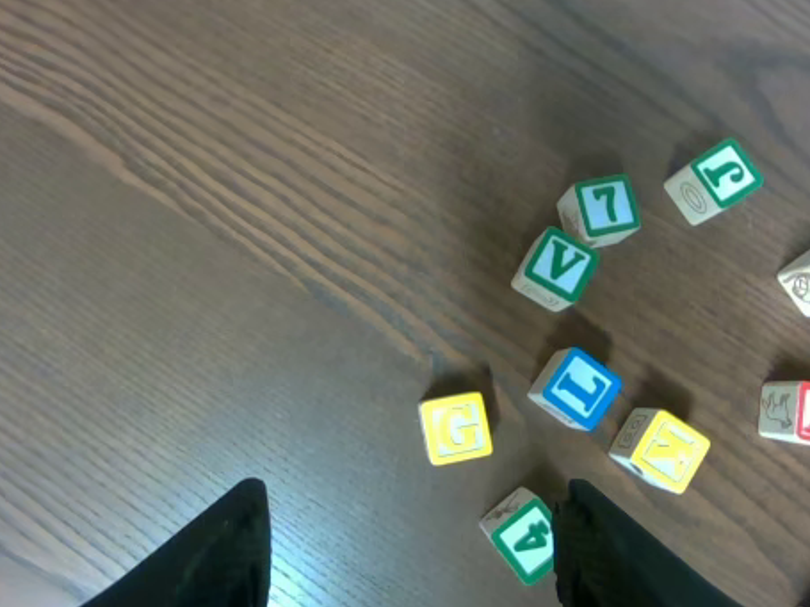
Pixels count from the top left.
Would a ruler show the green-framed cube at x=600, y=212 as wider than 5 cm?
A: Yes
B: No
B
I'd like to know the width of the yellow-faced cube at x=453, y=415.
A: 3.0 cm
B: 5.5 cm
A
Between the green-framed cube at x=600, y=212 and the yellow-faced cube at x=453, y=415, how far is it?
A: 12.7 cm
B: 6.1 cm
A
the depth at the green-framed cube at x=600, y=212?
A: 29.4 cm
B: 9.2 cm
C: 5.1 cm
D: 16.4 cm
A
